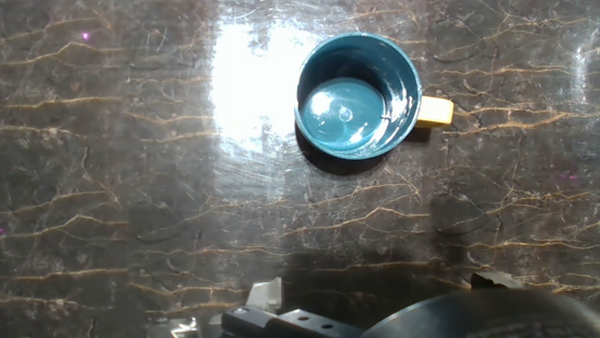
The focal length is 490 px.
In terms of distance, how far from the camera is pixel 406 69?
1.084ft

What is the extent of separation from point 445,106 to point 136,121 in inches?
9.93

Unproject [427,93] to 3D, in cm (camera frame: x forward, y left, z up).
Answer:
(42.5, -10.9, 6.4)

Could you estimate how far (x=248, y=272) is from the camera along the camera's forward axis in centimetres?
42.5

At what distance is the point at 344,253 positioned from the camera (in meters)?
0.427

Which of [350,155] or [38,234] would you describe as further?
[38,234]

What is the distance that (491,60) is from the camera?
42.5cm

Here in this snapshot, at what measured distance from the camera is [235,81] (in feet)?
1.385

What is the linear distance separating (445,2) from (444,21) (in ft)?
0.051

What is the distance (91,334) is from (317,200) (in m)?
0.226

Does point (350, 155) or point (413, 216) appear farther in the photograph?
point (413, 216)

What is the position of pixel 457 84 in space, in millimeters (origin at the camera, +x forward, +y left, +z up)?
(425, -134, 71)

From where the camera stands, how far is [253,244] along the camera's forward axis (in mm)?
425

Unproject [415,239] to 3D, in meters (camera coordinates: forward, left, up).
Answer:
(0.428, -0.099, -0.060)

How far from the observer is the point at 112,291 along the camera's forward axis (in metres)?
0.422

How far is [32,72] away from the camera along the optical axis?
1.370ft

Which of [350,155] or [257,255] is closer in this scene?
[350,155]

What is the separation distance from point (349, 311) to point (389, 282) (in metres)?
0.043

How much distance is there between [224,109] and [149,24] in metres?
0.096

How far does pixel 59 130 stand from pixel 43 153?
0.024 meters

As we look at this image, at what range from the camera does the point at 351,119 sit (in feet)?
1.381
